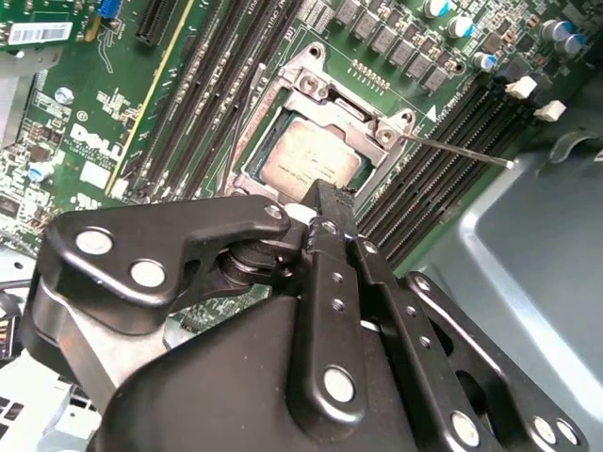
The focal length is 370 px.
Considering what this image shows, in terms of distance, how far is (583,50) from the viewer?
6.83 inches

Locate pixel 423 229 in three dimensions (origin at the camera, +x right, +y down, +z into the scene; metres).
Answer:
(0.072, 0.003, 0.217)

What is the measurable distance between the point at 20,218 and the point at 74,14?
13.2 cm

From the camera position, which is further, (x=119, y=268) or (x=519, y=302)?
(x=519, y=302)

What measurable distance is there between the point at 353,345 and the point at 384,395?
0.01m

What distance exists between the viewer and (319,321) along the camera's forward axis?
75 millimetres

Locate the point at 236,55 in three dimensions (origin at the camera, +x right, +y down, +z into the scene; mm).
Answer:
(-30, -78, 172)

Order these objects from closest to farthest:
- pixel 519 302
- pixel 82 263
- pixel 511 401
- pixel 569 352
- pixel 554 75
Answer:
pixel 82 263 < pixel 511 401 < pixel 569 352 < pixel 519 302 < pixel 554 75

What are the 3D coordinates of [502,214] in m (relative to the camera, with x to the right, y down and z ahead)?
(0.107, -0.005, 0.197)

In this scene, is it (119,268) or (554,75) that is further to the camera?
(554,75)

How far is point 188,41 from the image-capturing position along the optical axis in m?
0.17

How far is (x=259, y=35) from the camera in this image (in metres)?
0.17

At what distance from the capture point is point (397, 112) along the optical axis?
0.19 meters

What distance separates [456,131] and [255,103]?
10.4 cm

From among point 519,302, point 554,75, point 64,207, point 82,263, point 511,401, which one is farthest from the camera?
point 64,207

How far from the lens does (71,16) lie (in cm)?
13.9

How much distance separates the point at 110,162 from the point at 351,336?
6.90 inches

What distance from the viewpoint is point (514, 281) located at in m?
0.17

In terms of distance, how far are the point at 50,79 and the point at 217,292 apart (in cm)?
15.0

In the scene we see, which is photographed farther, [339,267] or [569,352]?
[569,352]

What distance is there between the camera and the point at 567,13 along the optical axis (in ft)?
0.55

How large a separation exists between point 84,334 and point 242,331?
0.091ft

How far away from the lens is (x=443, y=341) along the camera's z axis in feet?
0.35
